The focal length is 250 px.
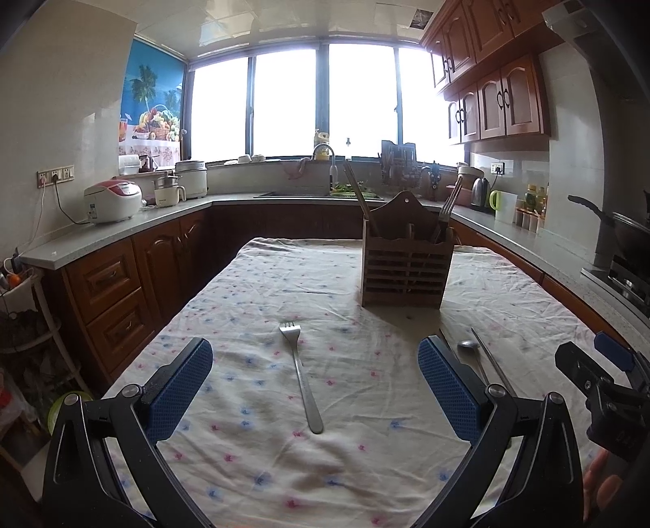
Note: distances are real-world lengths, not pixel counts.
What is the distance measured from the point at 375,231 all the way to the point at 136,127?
2.02m

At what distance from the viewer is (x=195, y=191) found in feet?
5.57

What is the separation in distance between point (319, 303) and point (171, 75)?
2519 mm

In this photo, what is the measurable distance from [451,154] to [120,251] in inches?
95.64

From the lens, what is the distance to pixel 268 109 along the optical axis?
1925 mm

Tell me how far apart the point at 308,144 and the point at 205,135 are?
1.04 metres

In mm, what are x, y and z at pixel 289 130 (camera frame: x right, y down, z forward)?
(-201, -1198, 1976)

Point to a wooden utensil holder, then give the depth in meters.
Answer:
(406, 265), 0.373 meters

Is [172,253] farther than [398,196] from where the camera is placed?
Yes

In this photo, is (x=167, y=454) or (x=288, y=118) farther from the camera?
(x=288, y=118)

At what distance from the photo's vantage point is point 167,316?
1.11 m

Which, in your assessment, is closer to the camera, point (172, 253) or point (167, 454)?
point (167, 454)

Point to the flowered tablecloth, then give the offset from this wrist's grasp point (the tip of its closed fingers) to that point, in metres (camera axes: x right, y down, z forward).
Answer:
(260,293), offset (-0.093, 0.012, 0.310)

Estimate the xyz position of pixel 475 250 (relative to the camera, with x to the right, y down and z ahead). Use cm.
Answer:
(51.7, -5.2, 67.5)

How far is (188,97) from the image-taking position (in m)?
1.85

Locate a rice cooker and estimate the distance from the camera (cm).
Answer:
(112, 201), 88.4 cm

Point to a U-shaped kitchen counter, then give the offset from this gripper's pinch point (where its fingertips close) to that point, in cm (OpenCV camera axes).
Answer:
(121, 231), offset (-76.1, -17.4, 65.1)

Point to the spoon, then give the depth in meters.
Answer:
[471, 349], 0.281 meters

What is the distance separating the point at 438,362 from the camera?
0.09m

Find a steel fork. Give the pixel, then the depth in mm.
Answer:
(301, 373), 262 mm

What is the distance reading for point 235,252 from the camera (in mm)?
1598

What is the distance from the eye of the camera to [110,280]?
29.12 inches

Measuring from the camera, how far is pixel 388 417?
20.2 cm
